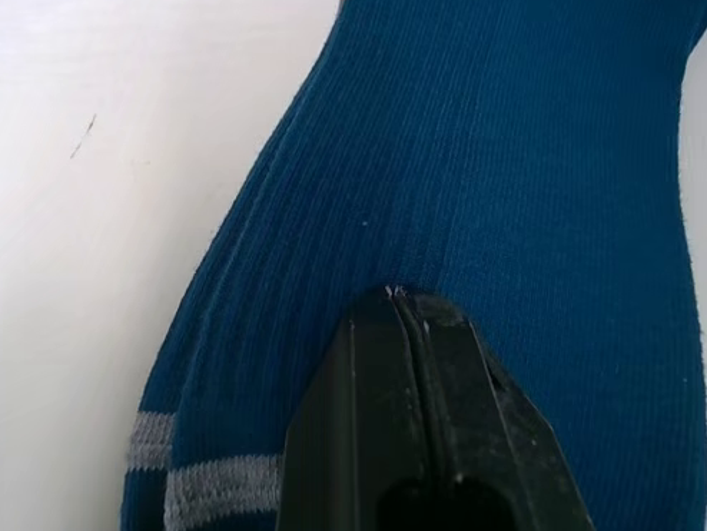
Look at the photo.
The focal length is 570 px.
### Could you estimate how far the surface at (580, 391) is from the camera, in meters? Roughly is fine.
0.09 meters

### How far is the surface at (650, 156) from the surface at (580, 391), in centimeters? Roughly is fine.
5 centimeters

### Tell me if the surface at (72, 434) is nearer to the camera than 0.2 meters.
yep

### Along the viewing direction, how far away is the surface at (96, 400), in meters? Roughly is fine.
0.09 meters

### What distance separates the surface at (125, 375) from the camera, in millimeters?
91 millimeters

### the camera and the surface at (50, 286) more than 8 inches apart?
nope

